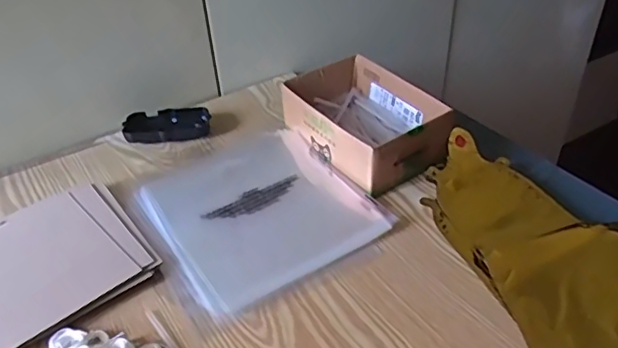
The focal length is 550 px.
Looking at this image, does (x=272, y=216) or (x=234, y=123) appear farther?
(x=234, y=123)

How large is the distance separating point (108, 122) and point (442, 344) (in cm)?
55.0

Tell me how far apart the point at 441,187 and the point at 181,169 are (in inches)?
12.48

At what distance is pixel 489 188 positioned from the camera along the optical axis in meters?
0.629

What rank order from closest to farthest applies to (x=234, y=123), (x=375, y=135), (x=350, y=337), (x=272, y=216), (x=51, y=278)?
(x=350, y=337) → (x=51, y=278) → (x=272, y=216) → (x=375, y=135) → (x=234, y=123)

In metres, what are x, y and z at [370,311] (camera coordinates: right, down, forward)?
(0.057, 0.126, 0.506)

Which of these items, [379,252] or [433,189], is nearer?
[379,252]

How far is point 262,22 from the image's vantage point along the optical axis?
3.348ft

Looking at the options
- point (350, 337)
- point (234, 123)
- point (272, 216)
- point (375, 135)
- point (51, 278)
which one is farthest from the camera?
point (234, 123)

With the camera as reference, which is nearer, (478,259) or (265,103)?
(478,259)

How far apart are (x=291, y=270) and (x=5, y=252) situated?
29.1 cm

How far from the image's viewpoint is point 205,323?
501 millimetres

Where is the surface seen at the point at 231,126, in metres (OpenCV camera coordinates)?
(-0.107, -0.066, 0.768)

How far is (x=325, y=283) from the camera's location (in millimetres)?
535

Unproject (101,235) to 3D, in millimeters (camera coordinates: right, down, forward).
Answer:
(-218, 65, 579)

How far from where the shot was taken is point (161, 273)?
1.813ft

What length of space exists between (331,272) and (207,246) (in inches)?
5.24

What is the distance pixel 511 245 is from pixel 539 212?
6.9cm

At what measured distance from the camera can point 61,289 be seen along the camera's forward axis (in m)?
0.526

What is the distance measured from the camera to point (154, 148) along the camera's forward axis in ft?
2.383

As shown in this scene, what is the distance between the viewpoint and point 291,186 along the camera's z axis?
2.079 ft

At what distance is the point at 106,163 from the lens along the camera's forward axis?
702mm

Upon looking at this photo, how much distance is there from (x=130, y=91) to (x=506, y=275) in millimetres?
552
